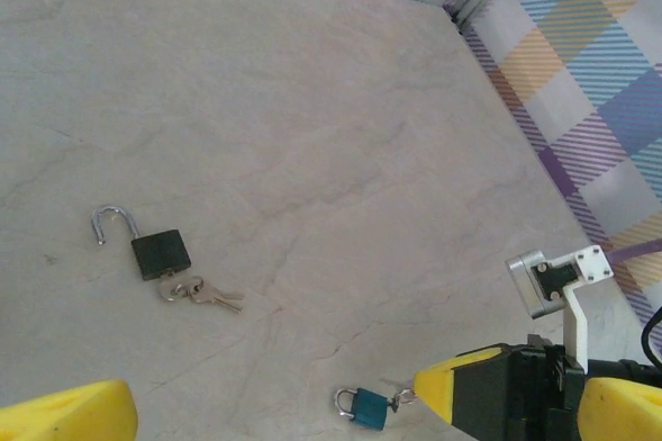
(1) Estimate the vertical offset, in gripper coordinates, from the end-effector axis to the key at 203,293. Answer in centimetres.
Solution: 9.8 centimetres down
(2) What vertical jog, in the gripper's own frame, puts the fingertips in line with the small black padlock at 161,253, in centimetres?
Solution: 6.8 centimetres down
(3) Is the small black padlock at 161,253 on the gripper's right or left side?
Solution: Left
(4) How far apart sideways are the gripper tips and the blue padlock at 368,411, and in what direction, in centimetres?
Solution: 1.0 centimetres right
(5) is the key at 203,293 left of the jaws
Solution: Yes
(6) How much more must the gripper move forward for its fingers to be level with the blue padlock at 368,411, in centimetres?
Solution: 16.3 centimetres
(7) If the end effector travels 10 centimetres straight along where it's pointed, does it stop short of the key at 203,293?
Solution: Yes
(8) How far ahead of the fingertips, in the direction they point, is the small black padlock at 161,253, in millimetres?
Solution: 195 millimetres
